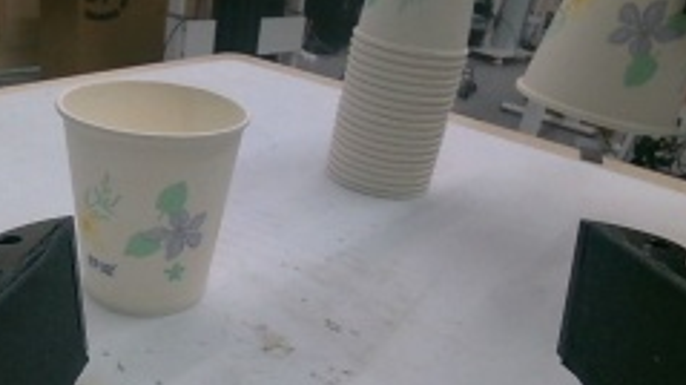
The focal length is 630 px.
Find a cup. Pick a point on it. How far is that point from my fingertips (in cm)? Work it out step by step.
Where the fingertips would meet: at (320, 288), depth: about 11.4 cm
Cup: at (153, 251), depth: about 23.8 cm
Forward = object depth - fingertip depth = 23.8 - 11.4 = 12.4 cm
Right of the fingertips: about -5.3 cm
Down from the fingertips: about -0.6 cm
Straight-line distance = sqrt(forward^2 + right^2 + down^2) = sqrt(12.4^2 + (-5.3)^2 + (-0.6)^2) = 13.5 cm
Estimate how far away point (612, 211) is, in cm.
44.5
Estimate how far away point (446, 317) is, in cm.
28.7
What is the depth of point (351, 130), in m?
0.398
